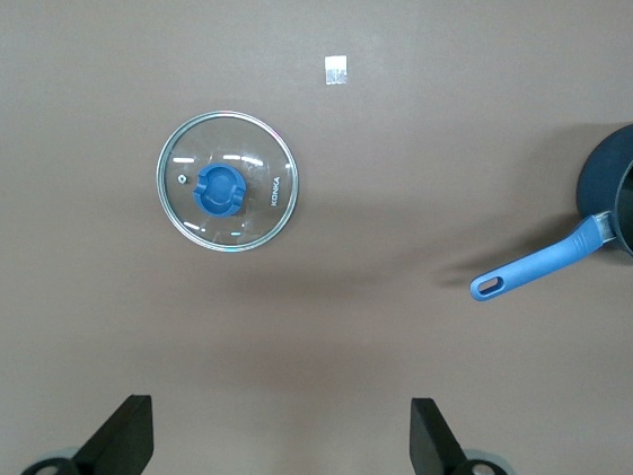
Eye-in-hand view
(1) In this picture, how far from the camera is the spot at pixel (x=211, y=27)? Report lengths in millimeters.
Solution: The camera is 492 mm from the spot at pixel (x=211, y=27).
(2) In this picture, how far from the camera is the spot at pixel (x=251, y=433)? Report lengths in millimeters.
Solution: The camera is 628 mm from the spot at pixel (x=251, y=433).
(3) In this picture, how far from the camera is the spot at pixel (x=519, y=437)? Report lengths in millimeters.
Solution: The camera is 632 mm from the spot at pixel (x=519, y=437).
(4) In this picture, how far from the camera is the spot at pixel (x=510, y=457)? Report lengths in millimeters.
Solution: The camera is 641 mm from the spot at pixel (x=510, y=457).
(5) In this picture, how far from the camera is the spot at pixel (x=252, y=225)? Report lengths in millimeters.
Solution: The camera is 544 mm from the spot at pixel (x=252, y=225).
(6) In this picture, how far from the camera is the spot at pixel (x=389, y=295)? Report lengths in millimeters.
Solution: The camera is 576 mm from the spot at pixel (x=389, y=295).
